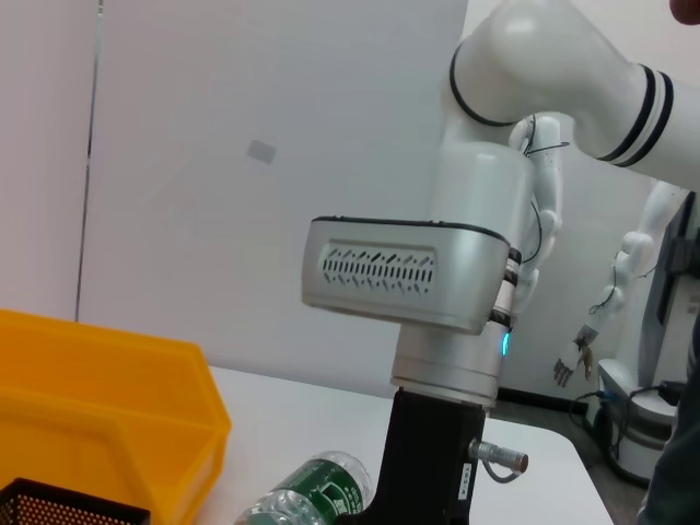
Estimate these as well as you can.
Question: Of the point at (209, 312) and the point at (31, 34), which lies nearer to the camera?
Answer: The point at (31, 34).

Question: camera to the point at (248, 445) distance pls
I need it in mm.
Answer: 619 mm.

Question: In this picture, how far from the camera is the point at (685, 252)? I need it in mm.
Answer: 2408 mm.

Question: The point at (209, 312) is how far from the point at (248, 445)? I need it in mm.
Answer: 218 mm.

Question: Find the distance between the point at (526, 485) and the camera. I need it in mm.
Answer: 622 mm.

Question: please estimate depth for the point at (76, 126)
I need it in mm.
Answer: 731 mm.

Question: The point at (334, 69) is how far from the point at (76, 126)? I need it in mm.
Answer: 288 mm.

